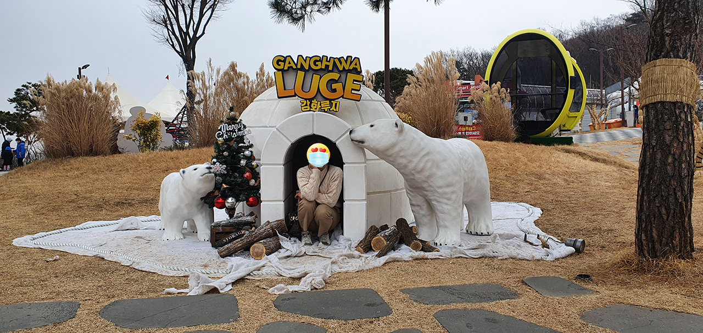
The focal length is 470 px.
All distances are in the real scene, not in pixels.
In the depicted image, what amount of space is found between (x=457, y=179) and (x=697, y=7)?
232 cm

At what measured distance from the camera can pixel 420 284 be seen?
352cm

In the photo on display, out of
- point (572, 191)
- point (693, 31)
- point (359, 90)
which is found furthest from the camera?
point (572, 191)

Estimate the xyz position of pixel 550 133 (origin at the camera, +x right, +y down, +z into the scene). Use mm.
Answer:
(6012, -1006, 14234)

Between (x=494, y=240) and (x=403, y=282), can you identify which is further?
(x=494, y=240)

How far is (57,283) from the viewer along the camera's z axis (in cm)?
367

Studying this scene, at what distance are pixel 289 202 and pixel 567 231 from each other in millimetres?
3291

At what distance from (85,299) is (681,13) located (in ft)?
15.5

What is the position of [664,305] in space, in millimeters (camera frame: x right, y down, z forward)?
(1932, 855, 2898)

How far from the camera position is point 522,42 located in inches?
562

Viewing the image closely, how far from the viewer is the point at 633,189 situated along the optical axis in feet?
28.2

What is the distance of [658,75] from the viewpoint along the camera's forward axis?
11.4ft

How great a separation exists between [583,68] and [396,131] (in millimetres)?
41738

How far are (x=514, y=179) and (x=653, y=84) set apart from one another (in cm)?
641

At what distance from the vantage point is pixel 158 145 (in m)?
13.0

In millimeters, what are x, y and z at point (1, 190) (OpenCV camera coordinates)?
(-6814, 465, 9148)

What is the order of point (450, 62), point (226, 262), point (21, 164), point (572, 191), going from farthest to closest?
1. point (21, 164)
2. point (450, 62)
3. point (572, 191)
4. point (226, 262)

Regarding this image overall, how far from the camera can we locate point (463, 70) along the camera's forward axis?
41.4 metres

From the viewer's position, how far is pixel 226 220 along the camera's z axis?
4828mm

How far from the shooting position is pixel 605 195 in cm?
812

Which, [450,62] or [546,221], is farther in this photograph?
[450,62]

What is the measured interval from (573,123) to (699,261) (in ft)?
38.1
